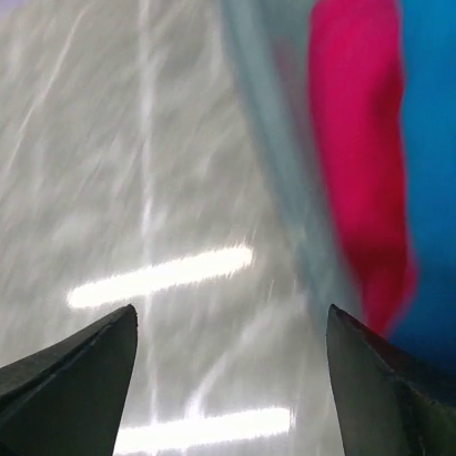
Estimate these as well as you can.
the depth move for the pink t-shirt seen at (358, 166) to reach the translucent blue tub seen at (263, 133), relative to the camera, is farther
To reach the pink t-shirt seen at (358, 166), the translucent blue tub seen at (263, 133) would have to move horizontally in the image, toward the right.
